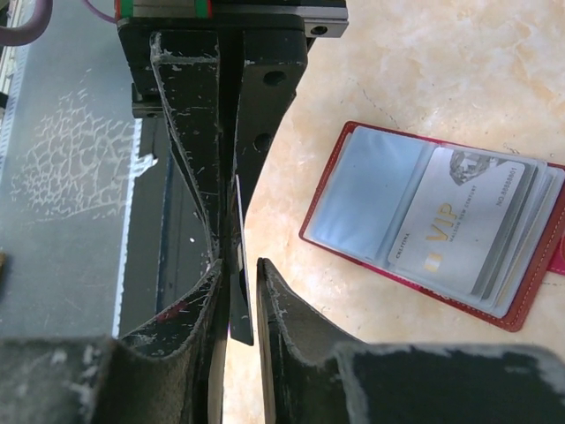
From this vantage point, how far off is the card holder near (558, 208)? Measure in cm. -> about 23.2 cm
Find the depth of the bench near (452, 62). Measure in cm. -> about 29.2 cm
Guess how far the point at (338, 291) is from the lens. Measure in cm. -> about 29.0 cm
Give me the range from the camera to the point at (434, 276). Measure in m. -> about 0.247 m
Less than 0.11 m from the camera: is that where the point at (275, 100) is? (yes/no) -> no
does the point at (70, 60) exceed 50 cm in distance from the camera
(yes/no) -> yes
